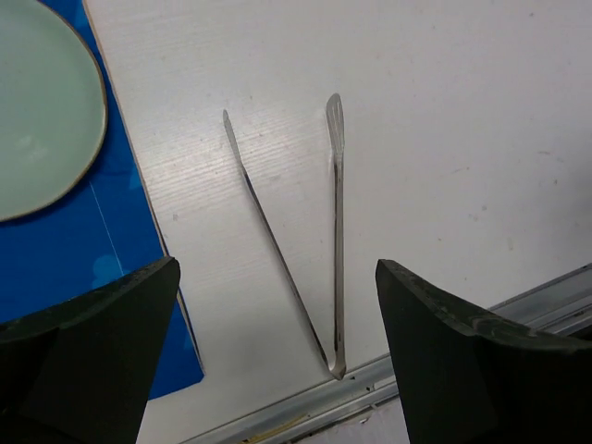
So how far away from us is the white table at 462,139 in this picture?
39.7 cm or so.
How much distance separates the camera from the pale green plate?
Around 31.3 cm.
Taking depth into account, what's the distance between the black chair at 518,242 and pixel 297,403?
I don't see the black chair anywhere in the frame.
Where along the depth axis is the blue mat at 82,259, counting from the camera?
About 32.5 cm.
